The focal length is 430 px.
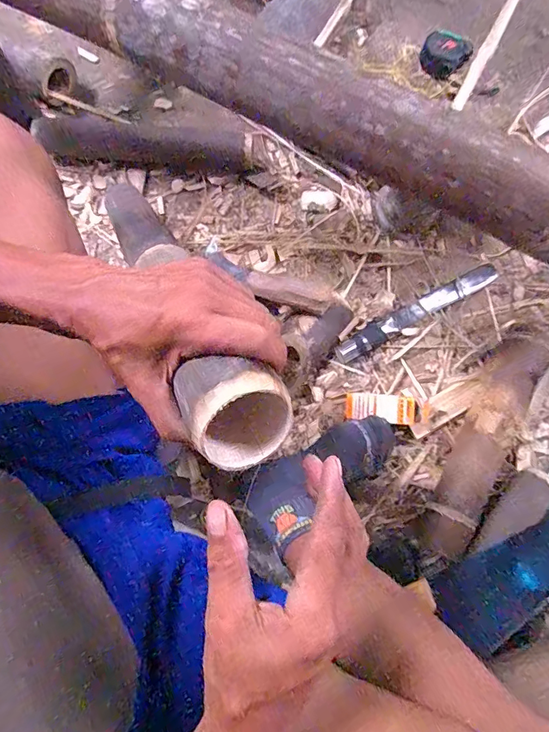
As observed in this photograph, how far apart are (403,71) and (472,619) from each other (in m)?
0.928

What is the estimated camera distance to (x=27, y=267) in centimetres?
29.2

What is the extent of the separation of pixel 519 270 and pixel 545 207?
1.353ft

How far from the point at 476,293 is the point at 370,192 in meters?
0.246

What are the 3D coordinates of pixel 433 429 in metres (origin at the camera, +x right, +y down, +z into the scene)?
(0.234, 0.093, 0.641)

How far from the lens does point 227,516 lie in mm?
238

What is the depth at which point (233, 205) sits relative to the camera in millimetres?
732

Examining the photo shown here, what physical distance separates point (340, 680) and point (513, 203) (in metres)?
0.408

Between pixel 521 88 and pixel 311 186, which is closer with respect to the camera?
pixel 311 186

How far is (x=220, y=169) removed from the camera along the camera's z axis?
73.4 cm

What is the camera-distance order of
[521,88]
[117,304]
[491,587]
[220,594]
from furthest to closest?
1. [521,88]
2. [491,587]
3. [117,304]
4. [220,594]

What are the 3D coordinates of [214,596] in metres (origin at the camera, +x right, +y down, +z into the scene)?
(-0.032, 0.124, 0.234)

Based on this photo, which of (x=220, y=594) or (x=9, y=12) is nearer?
(x=220, y=594)

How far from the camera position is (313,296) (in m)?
0.616

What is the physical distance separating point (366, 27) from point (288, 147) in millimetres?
299

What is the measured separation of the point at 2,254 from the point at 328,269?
0.507 metres

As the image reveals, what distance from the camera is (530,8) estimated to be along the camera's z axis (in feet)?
2.650

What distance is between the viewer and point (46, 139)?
2.396 feet

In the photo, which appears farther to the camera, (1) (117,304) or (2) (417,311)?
(2) (417,311)

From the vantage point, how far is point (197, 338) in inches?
9.85

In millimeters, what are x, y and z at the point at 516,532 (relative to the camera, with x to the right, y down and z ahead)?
(320, 219, 577)

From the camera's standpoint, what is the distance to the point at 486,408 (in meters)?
0.593

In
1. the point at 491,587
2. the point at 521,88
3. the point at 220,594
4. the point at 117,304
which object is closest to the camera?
the point at 220,594
